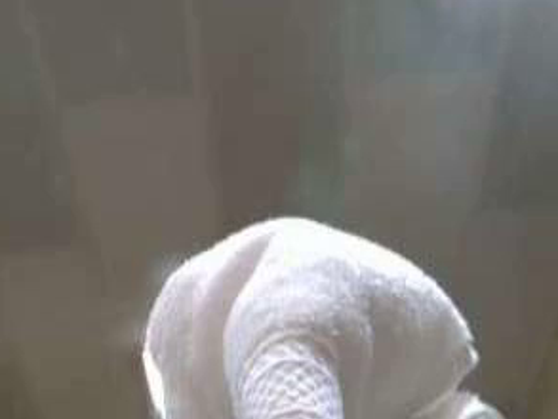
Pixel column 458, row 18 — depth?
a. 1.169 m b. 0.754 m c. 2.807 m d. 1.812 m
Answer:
a. 1.169 m
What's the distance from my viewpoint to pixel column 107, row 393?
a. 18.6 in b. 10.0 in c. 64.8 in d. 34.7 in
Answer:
c. 64.8 in
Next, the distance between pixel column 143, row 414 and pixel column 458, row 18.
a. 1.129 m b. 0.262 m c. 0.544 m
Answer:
a. 1.129 m
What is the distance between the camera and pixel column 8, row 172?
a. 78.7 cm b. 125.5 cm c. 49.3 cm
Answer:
b. 125.5 cm
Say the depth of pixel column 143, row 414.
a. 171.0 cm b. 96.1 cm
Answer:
a. 171.0 cm
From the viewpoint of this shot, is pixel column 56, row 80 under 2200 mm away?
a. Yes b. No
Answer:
a. Yes
